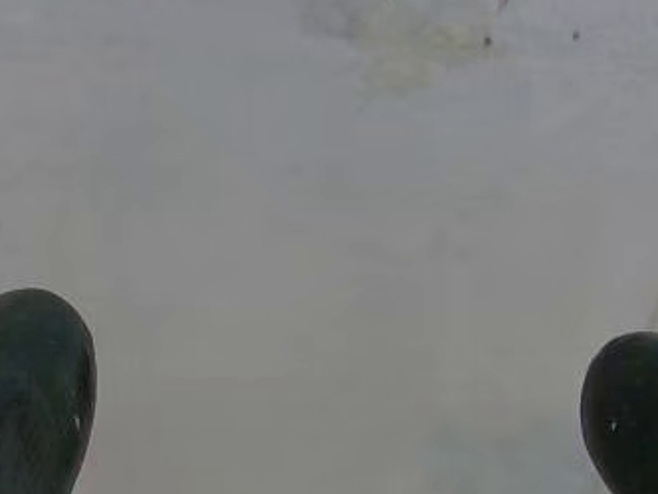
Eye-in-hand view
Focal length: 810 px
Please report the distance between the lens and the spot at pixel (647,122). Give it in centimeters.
53.7 cm.

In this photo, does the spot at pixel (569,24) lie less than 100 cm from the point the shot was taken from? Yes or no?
yes

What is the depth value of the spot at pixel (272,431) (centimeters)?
Around 57.9 cm.

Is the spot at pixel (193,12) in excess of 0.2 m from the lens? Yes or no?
yes

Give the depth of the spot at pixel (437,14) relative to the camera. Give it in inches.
It's roughly 19.1 in from the lens.

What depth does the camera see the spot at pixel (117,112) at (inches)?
I'd say 18.6 in.

